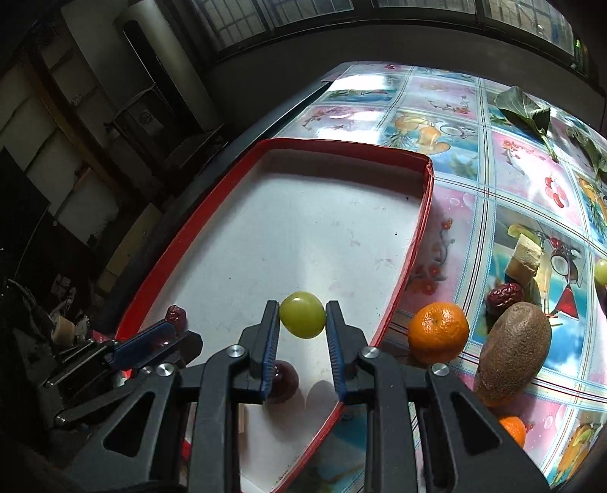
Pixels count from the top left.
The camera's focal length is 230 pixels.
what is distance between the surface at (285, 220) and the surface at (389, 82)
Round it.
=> Roughly 0.35 m.
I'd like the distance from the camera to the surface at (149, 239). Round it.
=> Roughly 0.27 m.
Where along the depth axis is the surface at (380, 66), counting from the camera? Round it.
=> Roughly 0.37 m.
